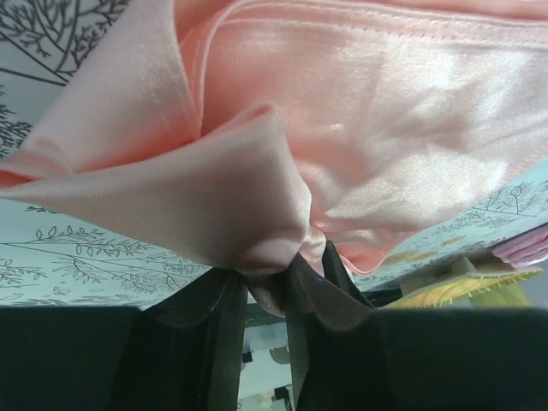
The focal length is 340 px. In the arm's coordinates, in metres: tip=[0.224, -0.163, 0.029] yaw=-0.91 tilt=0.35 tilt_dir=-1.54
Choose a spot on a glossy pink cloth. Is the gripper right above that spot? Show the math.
Glossy pink cloth: at (233, 134)
Where the gripper would land: (255, 218)
Error right in the image ≈ -0.006 m
Error up in the image ≈ 0.073 m
Image right, in the arm's axes = (cos(yaw), sin(yaw)) = (cos(-0.91), sin(-0.91)) = (0.614, -0.790)
Image up, in the arm's axes = (-sin(yaw), cos(yaw)) = (0.790, 0.614)
Move = error right · image right + error up · image up = -0.006 · (0.614, -0.790) + 0.073 · (0.790, 0.614) = (0.054, 0.050) m
New position = tip + move = (0.224, -0.163) + (0.054, 0.050) = (0.278, -0.113) m
Length of the move = √(0.054² + 0.050²) = 0.074 m
Lined up (within 0.02 m)? 0.074 ≥ 0.02, so no
